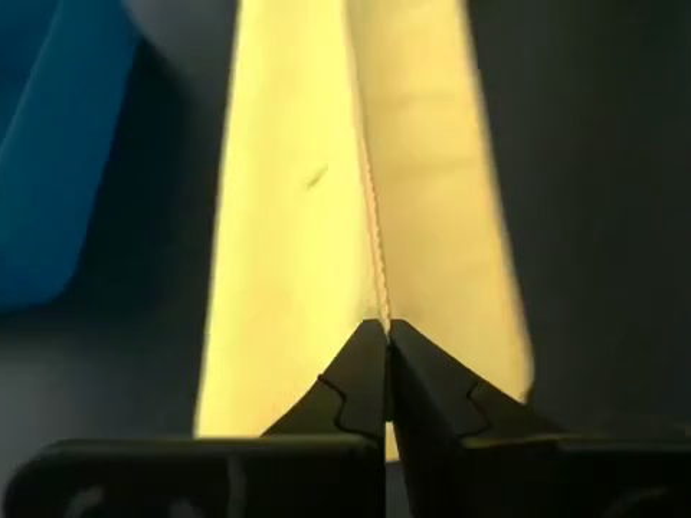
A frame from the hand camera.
Quick one: point (x=687, y=245) or point (x=667, y=66), which is farther out from the camera?
point (x=667, y=66)
Let me know the depth of point (x=344, y=376). [centimetres]
about 8 cm
Verify: point (x=104, y=133) has smaller depth from the camera than point (x=658, y=74). True or false?
false
From the camera, how far is point (x=177, y=118)? [centimetres]
about 31 cm
